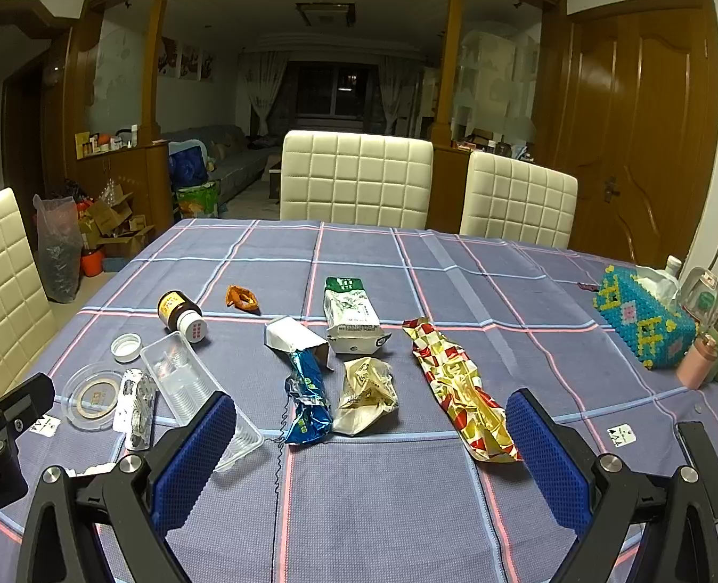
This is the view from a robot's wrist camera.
The range from the camera to the point at (437, 362) is three hundred forty-one millimetres.
The range from the camera to the point at (398, 467) is two hundred thirty-nine millimetres.
The range from the camera to the point at (602, 303) is four hundred eighty-seven millimetres.
The range from the camera to the point at (376, 288) is four hundred ninety millimetres.
The range from the camera to the point at (235, 67) is four thousand six hundred seven millimetres.
The range from the camera to the point at (457, 418) is two hundred seventy-two millimetres.
